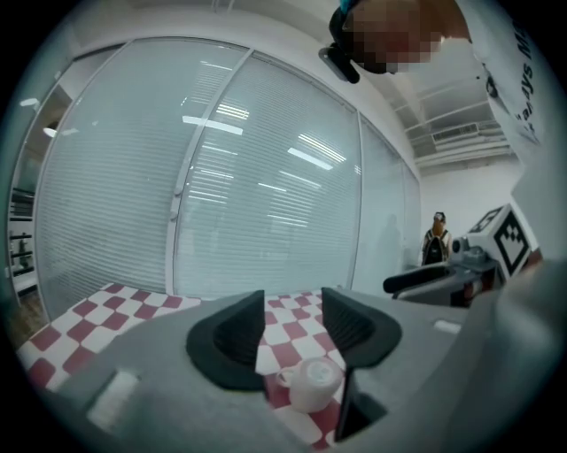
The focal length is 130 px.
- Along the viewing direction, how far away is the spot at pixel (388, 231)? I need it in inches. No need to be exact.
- Approx. 51 in
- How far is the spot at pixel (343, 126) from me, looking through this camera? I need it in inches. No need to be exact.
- Approx. 38 in
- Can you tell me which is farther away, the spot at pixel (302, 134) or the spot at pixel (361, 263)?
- The spot at pixel (361, 263)
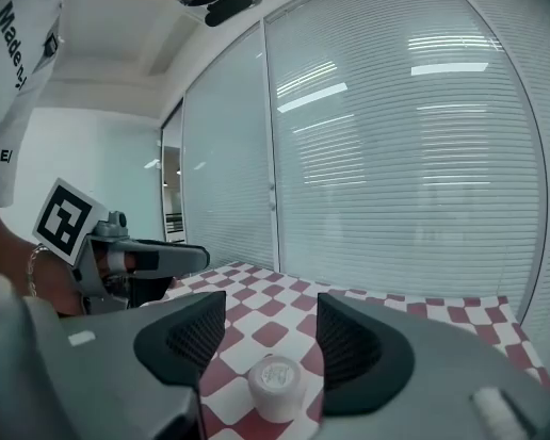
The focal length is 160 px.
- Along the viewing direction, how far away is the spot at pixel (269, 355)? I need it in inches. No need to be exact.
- Approx. 13 in
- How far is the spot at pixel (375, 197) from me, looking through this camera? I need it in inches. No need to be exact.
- Approx. 21 in
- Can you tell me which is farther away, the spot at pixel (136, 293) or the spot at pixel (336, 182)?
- The spot at pixel (336, 182)
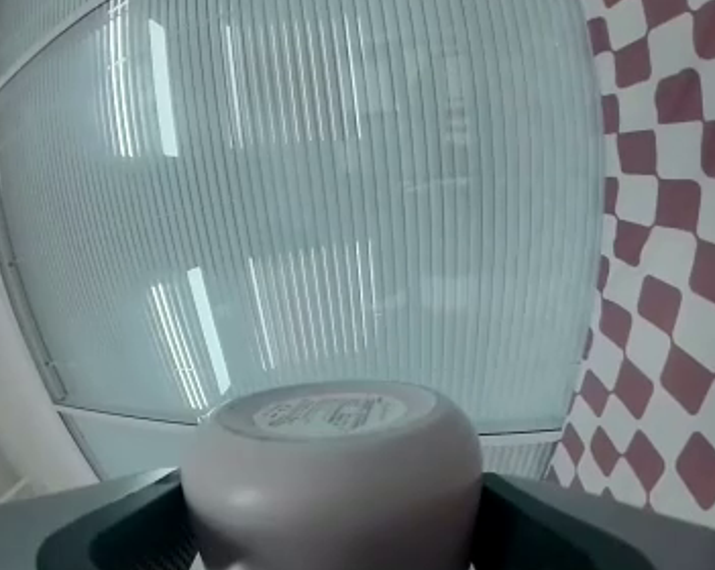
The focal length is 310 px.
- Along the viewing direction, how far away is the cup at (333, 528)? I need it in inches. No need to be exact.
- Approx. 2 in
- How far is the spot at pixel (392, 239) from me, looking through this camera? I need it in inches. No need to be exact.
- Approx. 23 in
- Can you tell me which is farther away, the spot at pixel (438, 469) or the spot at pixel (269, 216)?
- The spot at pixel (269, 216)
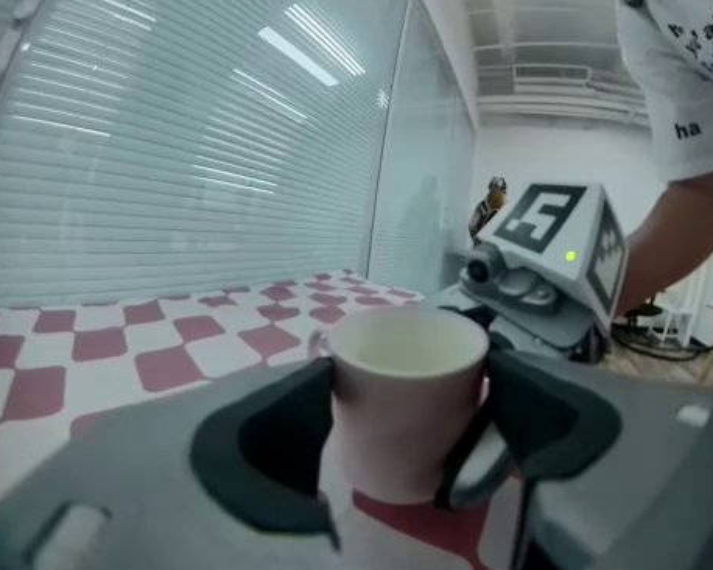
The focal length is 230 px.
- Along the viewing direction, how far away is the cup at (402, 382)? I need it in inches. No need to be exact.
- Approx. 3 in
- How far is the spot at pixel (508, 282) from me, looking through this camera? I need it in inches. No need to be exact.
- Approx. 5 in
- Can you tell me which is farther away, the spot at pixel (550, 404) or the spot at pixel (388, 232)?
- The spot at pixel (388, 232)
